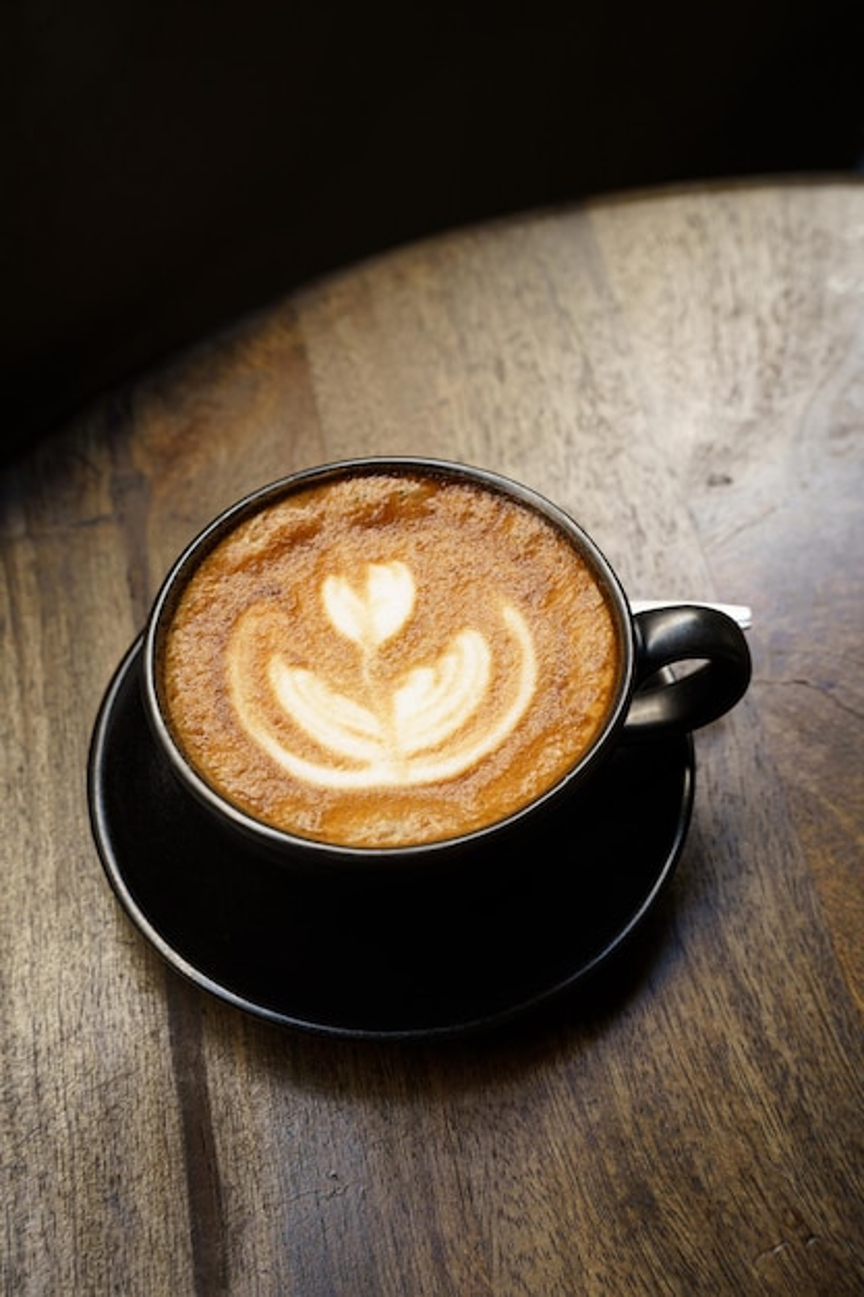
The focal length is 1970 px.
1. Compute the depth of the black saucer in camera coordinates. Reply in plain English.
The image puts the black saucer at a depth of 433 millimetres.
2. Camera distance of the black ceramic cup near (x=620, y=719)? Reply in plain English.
From the lens, the black ceramic cup near (x=620, y=719) is about 421 millimetres away.
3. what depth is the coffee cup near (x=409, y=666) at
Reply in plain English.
The coffee cup near (x=409, y=666) sits 439 millimetres from the camera.
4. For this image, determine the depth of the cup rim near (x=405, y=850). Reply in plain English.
The camera is separated from the cup rim near (x=405, y=850) by 399 millimetres.
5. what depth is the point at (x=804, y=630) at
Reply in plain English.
The depth of the point at (x=804, y=630) is 494 millimetres.
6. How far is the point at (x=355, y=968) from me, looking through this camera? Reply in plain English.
In camera coordinates, the point at (x=355, y=968) has a depth of 429 millimetres.
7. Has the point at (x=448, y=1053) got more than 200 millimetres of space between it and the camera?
Yes.
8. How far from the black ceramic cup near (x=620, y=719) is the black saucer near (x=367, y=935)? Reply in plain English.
As the crow flies, the black saucer near (x=367, y=935) to the black ceramic cup near (x=620, y=719) is 74 millimetres.
